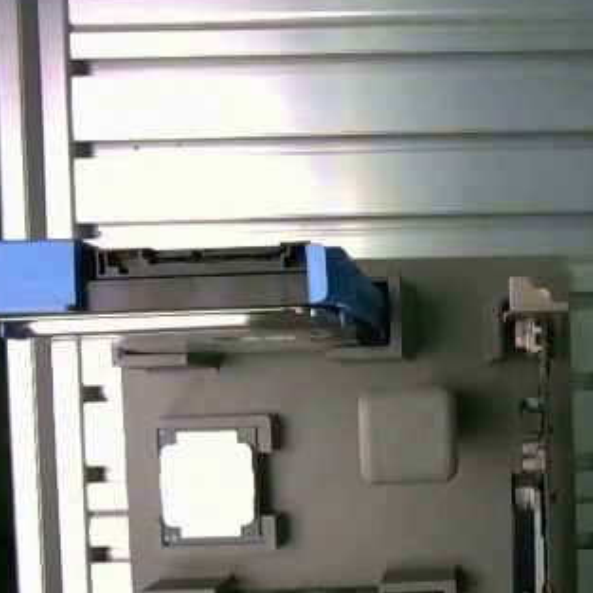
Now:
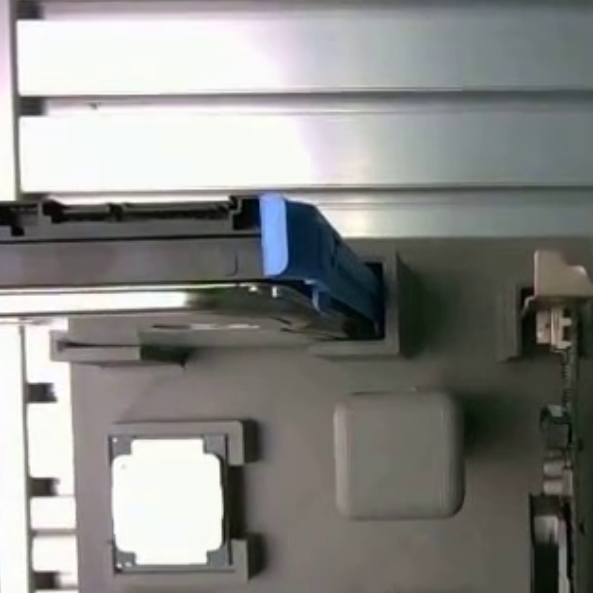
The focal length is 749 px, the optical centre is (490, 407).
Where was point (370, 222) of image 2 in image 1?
[376, 245]
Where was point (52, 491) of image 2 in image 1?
[103, 478]
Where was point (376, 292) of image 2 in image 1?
[382, 306]
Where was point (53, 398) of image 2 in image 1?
[104, 398]
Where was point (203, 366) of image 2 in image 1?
[235, 369]
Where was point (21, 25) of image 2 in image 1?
[75, 81]
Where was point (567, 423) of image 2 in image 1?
[541, 412]
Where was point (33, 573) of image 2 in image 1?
[90, 548]
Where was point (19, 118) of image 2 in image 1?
[74, 160]
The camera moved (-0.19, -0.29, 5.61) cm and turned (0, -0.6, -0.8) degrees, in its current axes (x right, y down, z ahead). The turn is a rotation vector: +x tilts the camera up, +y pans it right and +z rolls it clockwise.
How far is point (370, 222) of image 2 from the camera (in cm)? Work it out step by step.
In image 1: (376, 245)
Lens distortion: small
With the camera's turn undone = (376, 245) rotated by (0, 0.6, 0.8) degrees = (386, 244)
Parallax in y = 244 − 222 = 22 px
Pixels from centre = 244 − 407 = -163 px
Depth = (focal length × move down − pixels from centre × move ahead) / parallax = (749 × (-0.29) − (-163) × 5.61) / 22 = (-217.21 − (-914.43)) / 22 = 697.22 / 22 = 31.7 cm
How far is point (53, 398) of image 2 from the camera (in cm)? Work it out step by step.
In image 1: (104, 398)
Lens distortion: small
With the camera's turn undone = (104, 398) rotated by (0, 0.6, 0.8) degrees = (114, 393)
Parallax in x = 114 − 53 = 61 px
Pixels from centre = 114 − 490 = -376 px
Depth = (focal length × move right − pixels from centre × move ahead) / parallax = (749 × (-0.19) − (-376) × 5.61) / 61 = (-142.31 − (-2109.36)) / 61 = 1967.05 / 61 = 32.2 cm
